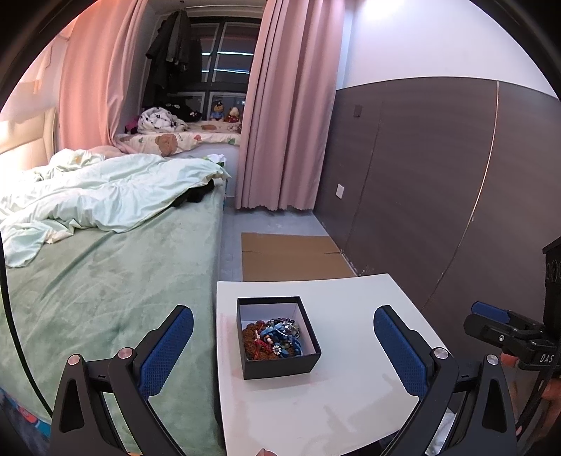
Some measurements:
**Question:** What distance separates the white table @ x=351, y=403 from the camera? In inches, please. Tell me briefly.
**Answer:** Around 9.5 inches.

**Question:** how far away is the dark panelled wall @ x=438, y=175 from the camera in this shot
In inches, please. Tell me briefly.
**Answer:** 26.6 inches, roughly.

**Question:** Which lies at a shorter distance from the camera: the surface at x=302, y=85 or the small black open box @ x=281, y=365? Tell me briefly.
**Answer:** Closer: the small black open box @ x=281, y=365

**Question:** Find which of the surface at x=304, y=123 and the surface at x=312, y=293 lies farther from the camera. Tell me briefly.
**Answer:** My answer is the surface at x=304, y=123.

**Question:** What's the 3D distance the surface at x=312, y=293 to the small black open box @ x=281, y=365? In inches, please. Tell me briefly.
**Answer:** The distance is about 8.4 inches.

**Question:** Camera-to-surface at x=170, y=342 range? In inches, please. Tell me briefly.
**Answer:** That's 3.1 inches.

